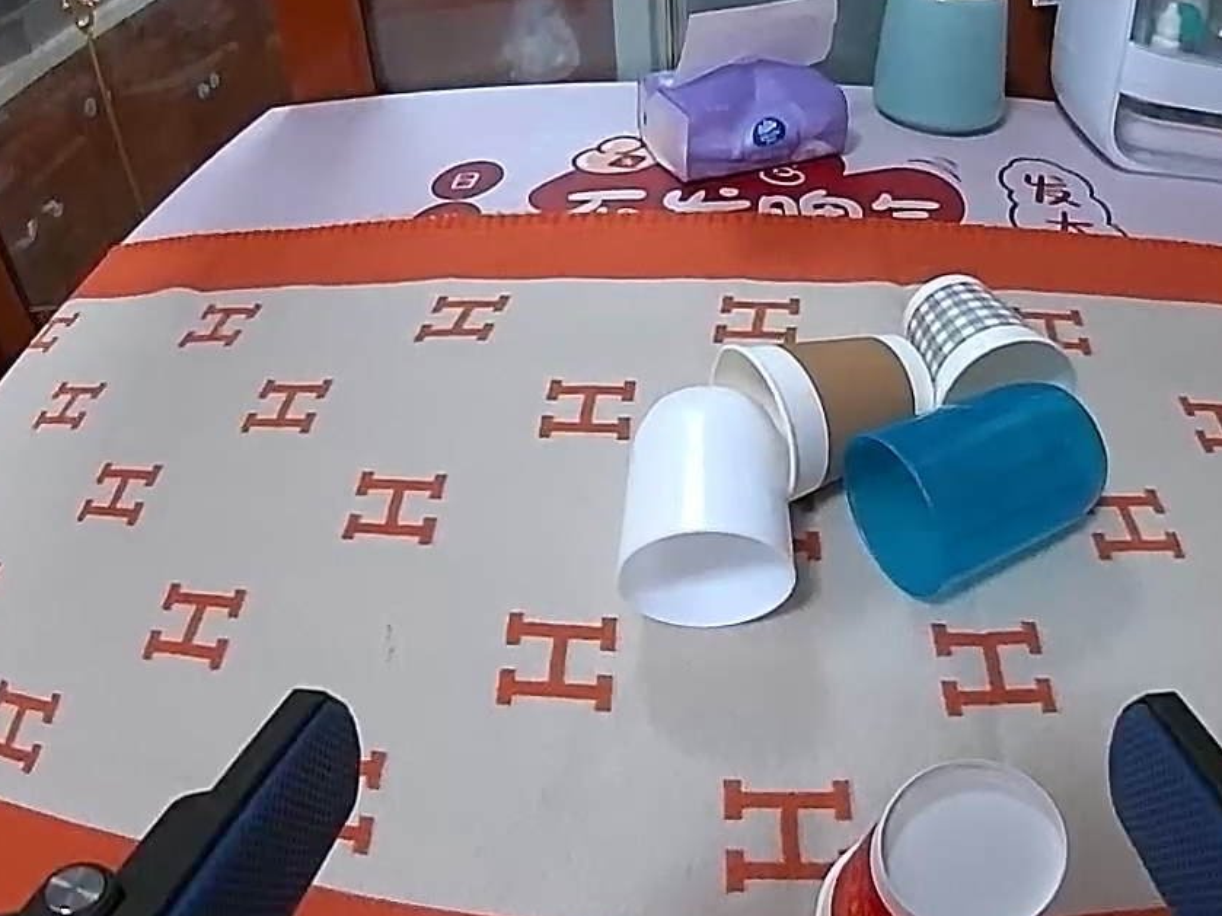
Question: is the blue plastic cup thinner than 3.7 inches across
Answer: yes

Question: How long would a straight line from the blue plastic cup at 966,488 to the teal canister at 934,67 be?
Answer: 18.0 inches

Question: From the image, estimate how long the blue plastic cup really is.
Answer: 4.5 inches

Question: Order the teal canister and the blue plastic cup by distance to the camera: which is closest?
Answer: the blue plastic cup

